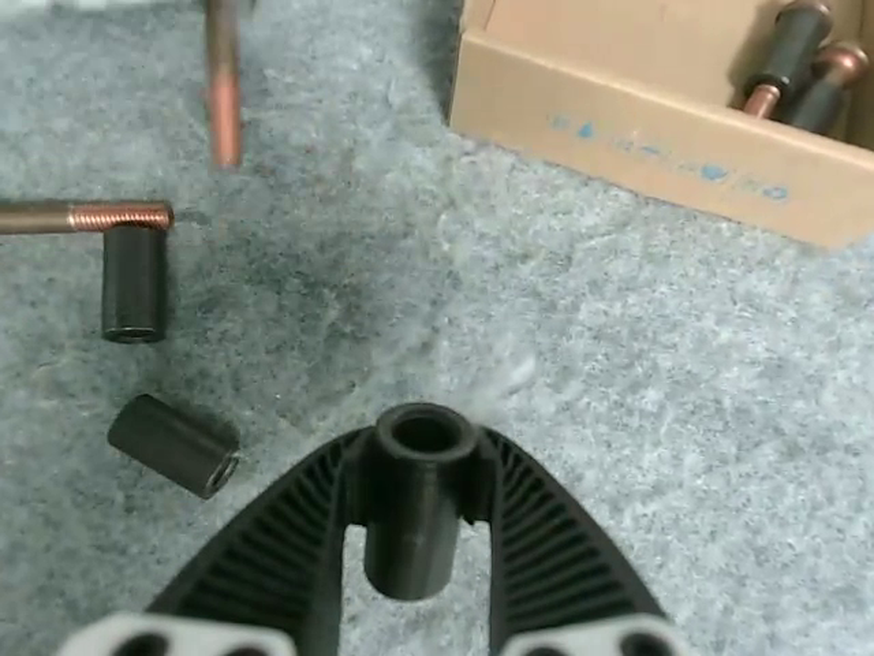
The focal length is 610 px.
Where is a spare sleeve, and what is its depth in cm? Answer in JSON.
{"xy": [174, 443], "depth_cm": 18.2}
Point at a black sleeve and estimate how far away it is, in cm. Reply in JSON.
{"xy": [414, 525], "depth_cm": 11.6}
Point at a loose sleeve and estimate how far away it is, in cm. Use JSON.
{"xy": [135, 284], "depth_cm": 19.2}
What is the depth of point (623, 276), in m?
0.22
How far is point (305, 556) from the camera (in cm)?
9.1
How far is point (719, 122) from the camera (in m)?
0.18
